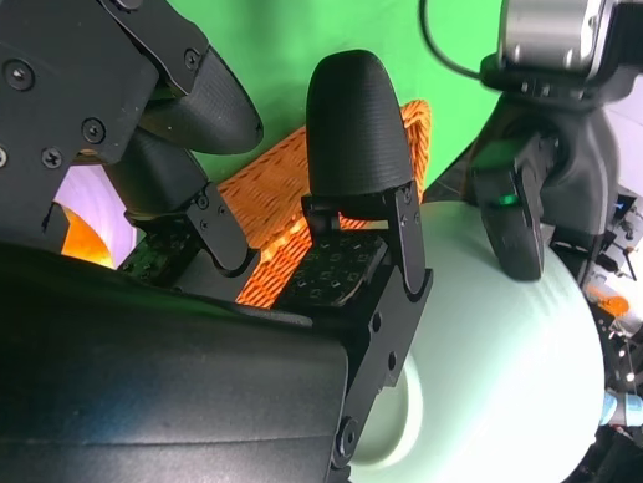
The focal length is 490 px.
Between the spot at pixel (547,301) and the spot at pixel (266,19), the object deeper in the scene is the spot at pixel (266,19).
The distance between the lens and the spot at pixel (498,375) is 0.23 m.
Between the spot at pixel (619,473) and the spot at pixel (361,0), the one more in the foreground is the spot at pixel (361,0).
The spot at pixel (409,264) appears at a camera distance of 0.12 m.
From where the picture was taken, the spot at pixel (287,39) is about 0.37 m away.
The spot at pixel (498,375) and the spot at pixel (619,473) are 5.47 m apart.
